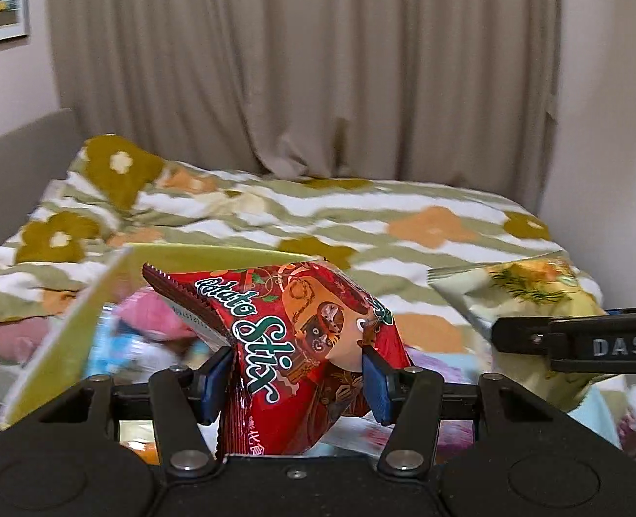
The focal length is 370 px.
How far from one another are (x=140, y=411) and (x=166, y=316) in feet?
0.974

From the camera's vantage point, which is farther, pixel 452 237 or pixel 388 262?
pixel 452 237

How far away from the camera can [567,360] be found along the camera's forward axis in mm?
129

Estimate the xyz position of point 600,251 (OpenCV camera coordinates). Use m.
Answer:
(0.947, -0.035, 0.950)

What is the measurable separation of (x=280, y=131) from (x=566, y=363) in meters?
1.356

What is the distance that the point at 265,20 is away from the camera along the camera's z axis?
1082 millimetres

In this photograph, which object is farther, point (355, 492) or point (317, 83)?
point (317, 83)

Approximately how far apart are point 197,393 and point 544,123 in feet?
5.201

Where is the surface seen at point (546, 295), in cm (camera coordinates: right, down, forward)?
(12.5, 1.9, 17.0)

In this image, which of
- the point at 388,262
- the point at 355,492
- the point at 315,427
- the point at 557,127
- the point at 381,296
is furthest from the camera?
the point at 557,127

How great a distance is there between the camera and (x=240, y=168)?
1.520m

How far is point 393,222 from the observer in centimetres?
110.7

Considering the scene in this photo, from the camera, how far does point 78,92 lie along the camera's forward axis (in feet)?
4.129

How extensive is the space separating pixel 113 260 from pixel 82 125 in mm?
1403

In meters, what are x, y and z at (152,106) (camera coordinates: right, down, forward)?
(-0.694, -0.656, 1.345)

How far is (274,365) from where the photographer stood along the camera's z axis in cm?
13.0

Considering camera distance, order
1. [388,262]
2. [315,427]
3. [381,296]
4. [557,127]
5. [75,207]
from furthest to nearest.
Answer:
[557,127]
[75,207]
[388,262]
[381,296]
[315,427]

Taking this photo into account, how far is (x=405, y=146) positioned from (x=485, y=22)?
641 mm

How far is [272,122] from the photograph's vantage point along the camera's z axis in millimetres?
1302

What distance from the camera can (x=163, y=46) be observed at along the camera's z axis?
1197 millimetres

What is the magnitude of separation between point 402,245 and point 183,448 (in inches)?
37.82

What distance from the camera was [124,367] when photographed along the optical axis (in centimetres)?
33.0

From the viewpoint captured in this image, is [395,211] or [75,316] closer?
[75,316]
